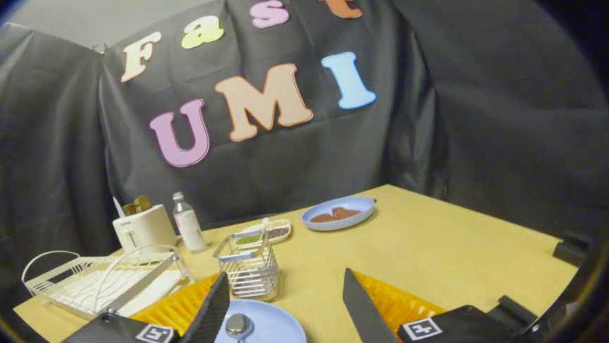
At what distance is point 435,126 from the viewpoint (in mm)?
837

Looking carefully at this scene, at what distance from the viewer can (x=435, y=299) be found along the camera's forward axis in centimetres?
21.6

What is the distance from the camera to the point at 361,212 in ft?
1.88

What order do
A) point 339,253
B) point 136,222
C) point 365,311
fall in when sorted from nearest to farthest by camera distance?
point 365,311 → point 339,253 → point 136,222

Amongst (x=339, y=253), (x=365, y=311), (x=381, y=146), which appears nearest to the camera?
(x=365, y=311)

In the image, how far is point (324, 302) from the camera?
0.897ft

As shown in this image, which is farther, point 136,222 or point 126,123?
point 126,123

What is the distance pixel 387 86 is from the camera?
2.771 feet

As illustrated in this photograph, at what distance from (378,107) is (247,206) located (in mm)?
713

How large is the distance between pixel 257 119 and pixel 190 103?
1.074ft

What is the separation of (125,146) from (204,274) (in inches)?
34.88

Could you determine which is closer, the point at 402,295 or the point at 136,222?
the point at 402,295

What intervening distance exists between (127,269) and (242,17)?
1.29 m

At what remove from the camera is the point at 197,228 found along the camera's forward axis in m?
0.58

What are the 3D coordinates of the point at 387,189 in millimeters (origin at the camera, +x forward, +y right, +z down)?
(758, 284, 69)

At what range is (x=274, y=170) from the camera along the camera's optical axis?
94.0cm

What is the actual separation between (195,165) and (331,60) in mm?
782

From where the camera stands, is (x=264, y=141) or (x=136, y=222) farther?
(x=264, y=141)

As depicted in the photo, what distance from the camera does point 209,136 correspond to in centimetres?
91.8

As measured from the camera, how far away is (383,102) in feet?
2.81

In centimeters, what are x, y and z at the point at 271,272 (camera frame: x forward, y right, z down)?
(32.3, -4.8, 17.8)

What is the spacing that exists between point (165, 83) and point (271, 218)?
0.88 m

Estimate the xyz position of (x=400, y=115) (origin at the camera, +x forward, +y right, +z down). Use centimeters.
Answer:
(86.3, 39.2, -26.3)
